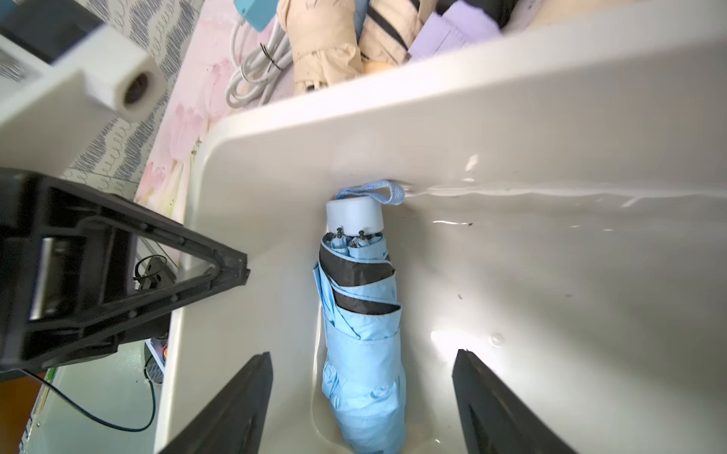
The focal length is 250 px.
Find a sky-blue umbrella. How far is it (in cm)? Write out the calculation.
Pixel: (362, 334)
Endpoints: (322, 317), (401, 317)
Apparent span = 401 - 322 = 79 px
Physical span ≈ 5.5 cm
Distance = focal length * physical span / apparent span = 250 * 5.5 / 79 = 17.4 cm
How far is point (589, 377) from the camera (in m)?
0.16
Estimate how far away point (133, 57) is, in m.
0.12
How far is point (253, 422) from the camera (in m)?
0.08
